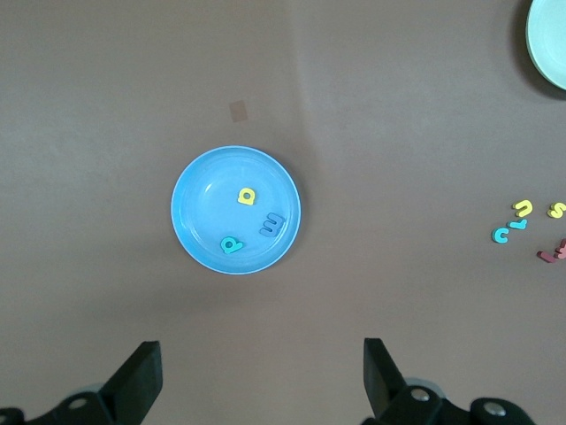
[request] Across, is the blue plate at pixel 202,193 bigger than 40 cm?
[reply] No.
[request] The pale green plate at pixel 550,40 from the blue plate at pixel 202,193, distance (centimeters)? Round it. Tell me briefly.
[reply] Roughly 56 cm in a straight line.
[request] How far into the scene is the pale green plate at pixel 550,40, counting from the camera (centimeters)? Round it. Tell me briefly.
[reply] The camera is 50 cm from the pale green plate at pixel 550,40.
